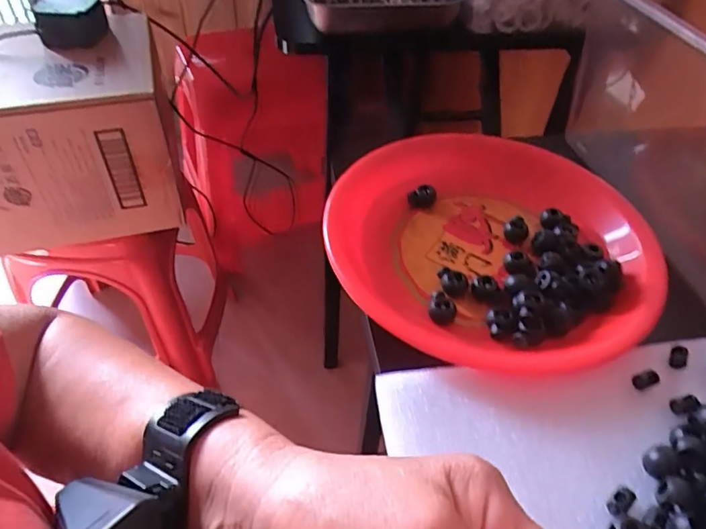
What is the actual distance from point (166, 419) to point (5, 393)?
8.4 centimetres

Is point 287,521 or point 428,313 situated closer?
point 287,521

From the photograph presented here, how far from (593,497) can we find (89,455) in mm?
252

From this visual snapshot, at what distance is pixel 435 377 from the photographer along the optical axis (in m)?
0.30

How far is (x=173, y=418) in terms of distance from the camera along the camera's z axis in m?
0.24

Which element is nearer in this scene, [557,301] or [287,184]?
[557,301]

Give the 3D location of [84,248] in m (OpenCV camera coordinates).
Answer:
(-0.405, -0.024, 0.788)

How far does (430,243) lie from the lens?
37.9 cm

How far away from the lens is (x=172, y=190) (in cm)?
77.5

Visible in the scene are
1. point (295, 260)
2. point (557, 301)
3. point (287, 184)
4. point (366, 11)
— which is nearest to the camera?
point (557, 301)

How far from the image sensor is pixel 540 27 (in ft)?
2.23

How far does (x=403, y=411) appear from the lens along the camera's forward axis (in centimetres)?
28.7

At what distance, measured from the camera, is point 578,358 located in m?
0.30

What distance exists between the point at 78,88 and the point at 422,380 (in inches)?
22.97

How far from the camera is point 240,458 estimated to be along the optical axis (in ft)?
0.70

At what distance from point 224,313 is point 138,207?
538 millimetres

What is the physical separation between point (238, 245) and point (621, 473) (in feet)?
3.56

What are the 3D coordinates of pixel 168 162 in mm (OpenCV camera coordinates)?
(-258, -143, 730)

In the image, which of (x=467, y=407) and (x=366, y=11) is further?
(x=366, y=11)

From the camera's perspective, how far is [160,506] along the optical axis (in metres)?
0.21

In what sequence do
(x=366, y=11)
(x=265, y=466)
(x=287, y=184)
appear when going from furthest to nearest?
(x=287, y=184) > (x=366, y=11) > (x=265, y=466)

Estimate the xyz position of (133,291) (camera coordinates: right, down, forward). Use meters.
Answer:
(-0.356, 0.044, 0.845)

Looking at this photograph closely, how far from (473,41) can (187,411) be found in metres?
0.63
